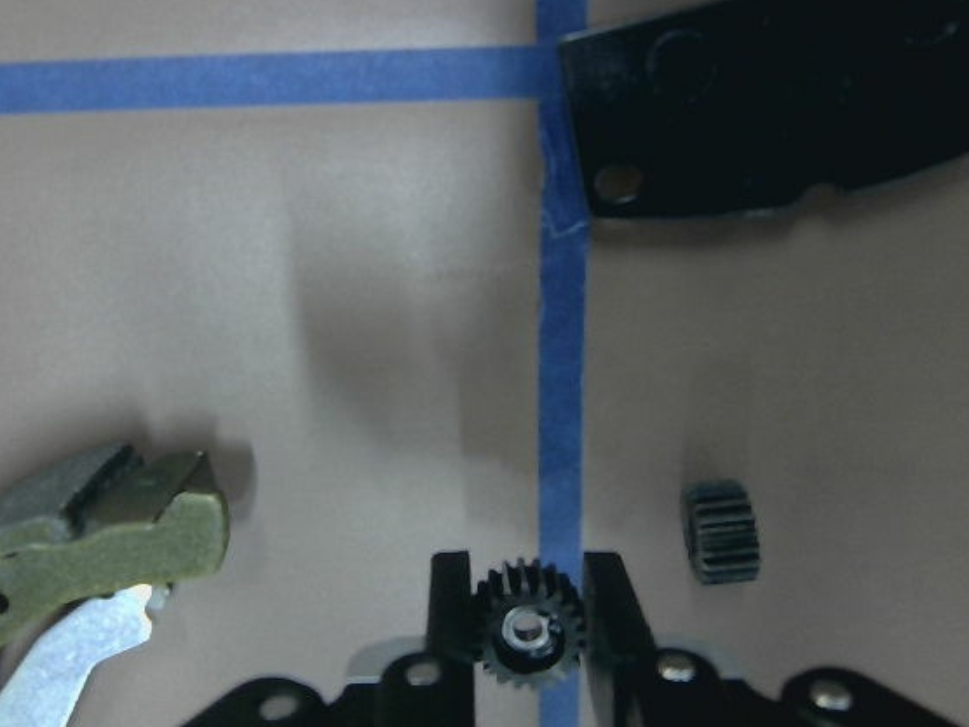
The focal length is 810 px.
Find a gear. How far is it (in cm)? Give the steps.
Position in the image: (530, 605)
Edges: (479, 625), (583, 621)
Apparent span = sqrt((583 - 479)^2 + (625 - 621)^2) = 104 px
Actual span ≈ 1.7 cm
Distance from the camera = focal length * actual span / apparent span = 810 * 1.7 / 104 = 13.2 cm
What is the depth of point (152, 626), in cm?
18.4
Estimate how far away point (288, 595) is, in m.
0.196
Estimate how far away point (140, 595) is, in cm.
18.2
